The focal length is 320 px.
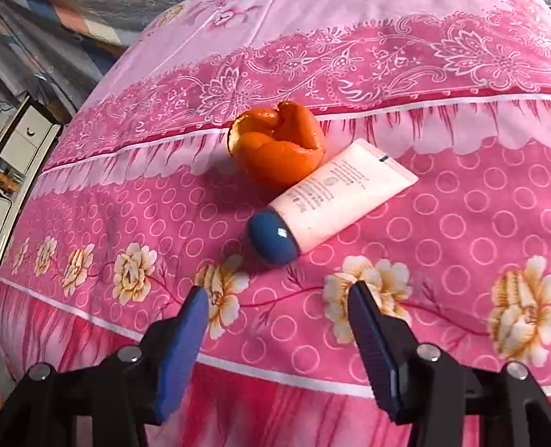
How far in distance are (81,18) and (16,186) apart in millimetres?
1276

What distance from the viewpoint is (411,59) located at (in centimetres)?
22.1

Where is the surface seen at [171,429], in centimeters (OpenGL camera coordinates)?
(-6.2, -12.2, -15.4)

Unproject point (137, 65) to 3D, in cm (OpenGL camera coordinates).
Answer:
(-22.5, 25.4, -43.7)

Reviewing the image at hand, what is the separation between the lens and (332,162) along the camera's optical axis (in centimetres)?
18.8

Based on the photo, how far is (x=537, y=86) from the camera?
155 millimetres

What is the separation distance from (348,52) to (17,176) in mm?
2437

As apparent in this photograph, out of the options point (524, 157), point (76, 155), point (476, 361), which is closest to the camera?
point (476, 361)

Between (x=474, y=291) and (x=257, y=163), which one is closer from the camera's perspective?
(x=474, y=291)

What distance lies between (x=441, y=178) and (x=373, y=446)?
146mm

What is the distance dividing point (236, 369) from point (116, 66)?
578mm

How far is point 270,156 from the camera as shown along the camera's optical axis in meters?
0.182

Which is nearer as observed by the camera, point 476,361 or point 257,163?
point 476,361

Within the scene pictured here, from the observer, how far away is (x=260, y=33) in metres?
0.326

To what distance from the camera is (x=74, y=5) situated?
3.736 ft

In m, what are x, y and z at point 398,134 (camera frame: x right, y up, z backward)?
(0.080, 0.058, -0.192)

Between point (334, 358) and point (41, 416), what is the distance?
0.129 m

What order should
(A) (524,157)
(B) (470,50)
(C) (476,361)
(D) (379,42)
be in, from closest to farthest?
(C) (476,361) < (A) (524,157) < (B) (470,50) < (D) (379,42)

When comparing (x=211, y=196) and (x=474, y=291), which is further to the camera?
(x=211, y=196)

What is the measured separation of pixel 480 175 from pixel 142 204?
25.5cm

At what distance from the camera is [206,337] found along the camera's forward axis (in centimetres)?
17.7

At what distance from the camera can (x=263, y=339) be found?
0.539 ft

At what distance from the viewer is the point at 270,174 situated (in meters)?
0.186
